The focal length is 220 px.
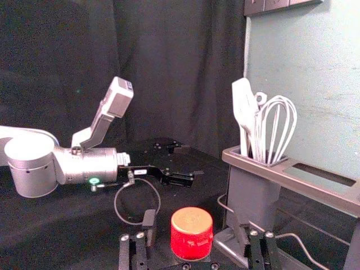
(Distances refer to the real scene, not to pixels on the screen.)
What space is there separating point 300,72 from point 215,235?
24.84 inches

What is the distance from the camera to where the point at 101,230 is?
38.9cm

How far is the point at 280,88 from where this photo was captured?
79.3 cm

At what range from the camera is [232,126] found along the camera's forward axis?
920 mm

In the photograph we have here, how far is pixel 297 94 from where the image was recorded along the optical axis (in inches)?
29.52

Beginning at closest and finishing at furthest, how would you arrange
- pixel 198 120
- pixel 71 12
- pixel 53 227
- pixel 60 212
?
pixel 53 227
pixel 60 212
pixel 71 12
pixel 198 120

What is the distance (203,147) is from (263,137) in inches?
26.73

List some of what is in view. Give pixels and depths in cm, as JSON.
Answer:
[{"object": "red cap", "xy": [191, 233], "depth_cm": 14.0}]

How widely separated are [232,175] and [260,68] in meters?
0.654

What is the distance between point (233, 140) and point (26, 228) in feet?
2.460

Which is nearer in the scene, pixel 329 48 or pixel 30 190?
pixel 30 190

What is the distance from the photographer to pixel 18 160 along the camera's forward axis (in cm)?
28.5

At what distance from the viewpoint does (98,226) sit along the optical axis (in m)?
0.397

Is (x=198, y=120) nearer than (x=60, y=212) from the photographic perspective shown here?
No

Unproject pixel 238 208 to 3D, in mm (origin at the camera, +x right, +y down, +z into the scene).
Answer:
(85, 105, 316)

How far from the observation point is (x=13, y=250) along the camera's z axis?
0.352 m

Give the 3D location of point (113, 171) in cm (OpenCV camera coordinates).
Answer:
(-10.5, 5.7, 35.3)

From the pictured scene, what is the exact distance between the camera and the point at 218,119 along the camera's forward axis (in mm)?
933
